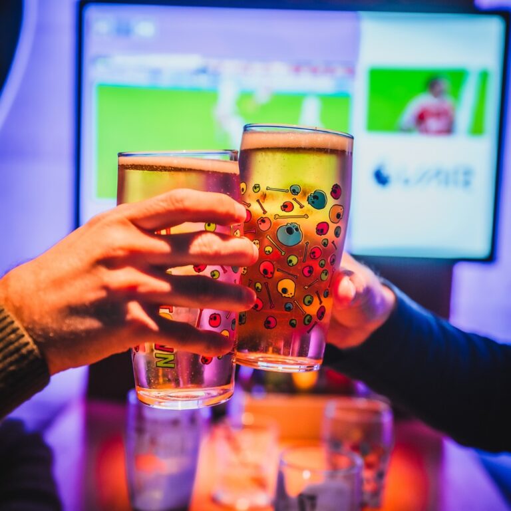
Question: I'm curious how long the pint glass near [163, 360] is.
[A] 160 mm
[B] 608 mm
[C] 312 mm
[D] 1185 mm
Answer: A

